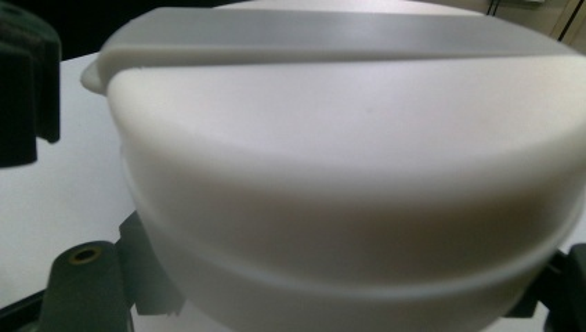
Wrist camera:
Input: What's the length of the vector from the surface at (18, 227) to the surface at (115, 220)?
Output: 5 cm
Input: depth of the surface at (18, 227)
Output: 16 cm
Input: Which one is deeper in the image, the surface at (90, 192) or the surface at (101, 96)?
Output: The surface at (101, 96)
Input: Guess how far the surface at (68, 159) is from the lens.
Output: 20 cm
